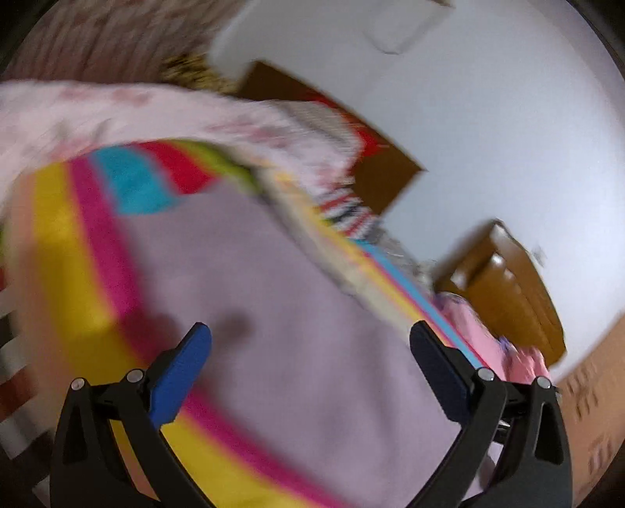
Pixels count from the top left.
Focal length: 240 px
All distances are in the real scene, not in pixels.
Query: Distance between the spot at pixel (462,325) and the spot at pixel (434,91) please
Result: 142.4 cm
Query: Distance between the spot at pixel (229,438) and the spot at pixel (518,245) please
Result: 188.1 cm
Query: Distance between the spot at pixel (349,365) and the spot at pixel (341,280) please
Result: 14.5 cm
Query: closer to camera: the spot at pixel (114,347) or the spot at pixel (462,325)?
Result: The spot at pixel (114,347)
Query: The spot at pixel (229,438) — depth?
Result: 10.5 cm
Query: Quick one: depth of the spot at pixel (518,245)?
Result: 122.6 cm
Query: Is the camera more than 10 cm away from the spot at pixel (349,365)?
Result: Yes
